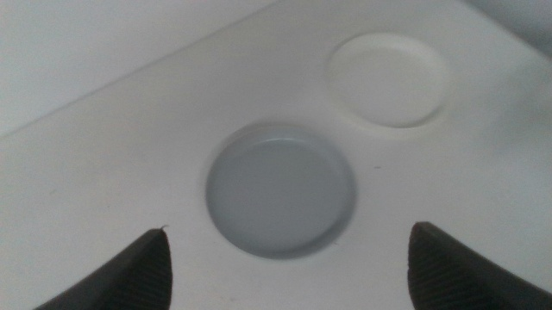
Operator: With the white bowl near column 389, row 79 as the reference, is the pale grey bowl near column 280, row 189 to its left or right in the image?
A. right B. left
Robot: B
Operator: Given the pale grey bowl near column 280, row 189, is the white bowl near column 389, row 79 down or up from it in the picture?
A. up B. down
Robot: A
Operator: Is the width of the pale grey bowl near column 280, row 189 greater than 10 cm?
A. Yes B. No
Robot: A
